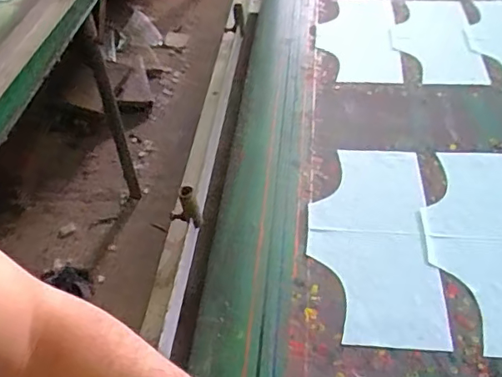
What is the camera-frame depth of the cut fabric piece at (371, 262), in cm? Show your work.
Opposite edges: (350, 150), (389, 347)
Real size across the line of sight ≈ 25.7 cm
Size in the image = √((389 - 350)² + (347 - 150)²) = 201 px
Focal length ≈ 510 px
Depth = focal length · real size / size in the image = 510 · 25.7 / 201 = 65.2 cm
